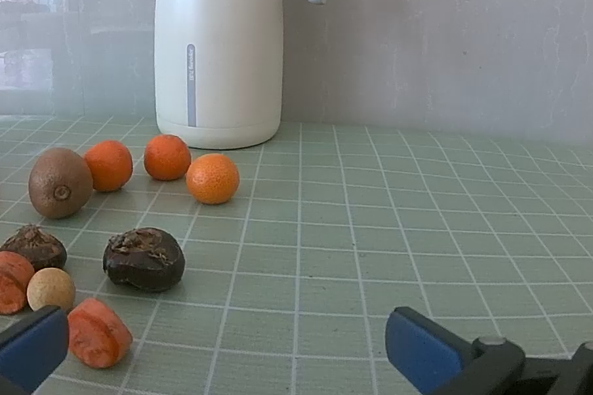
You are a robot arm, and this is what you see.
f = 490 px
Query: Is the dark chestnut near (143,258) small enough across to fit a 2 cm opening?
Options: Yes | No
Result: No
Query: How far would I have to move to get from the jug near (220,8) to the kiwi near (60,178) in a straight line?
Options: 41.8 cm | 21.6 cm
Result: 21.6 cm
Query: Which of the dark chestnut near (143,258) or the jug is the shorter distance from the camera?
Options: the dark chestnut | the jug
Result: the dark chestnut
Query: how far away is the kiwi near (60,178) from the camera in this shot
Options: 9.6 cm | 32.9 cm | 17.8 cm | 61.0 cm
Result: 32.9 cm
